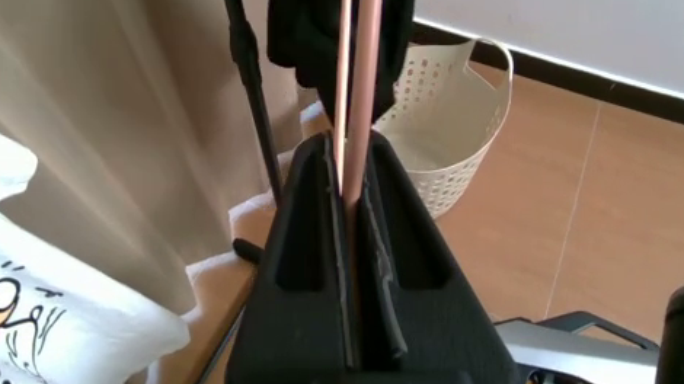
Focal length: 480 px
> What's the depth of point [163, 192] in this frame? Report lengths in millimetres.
908mm
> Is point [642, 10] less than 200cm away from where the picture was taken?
yes
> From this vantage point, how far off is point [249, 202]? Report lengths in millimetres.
1326mm
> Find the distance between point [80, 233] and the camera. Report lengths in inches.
26.6in
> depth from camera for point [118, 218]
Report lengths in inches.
30.2in
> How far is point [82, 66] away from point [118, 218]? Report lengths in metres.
0.279m
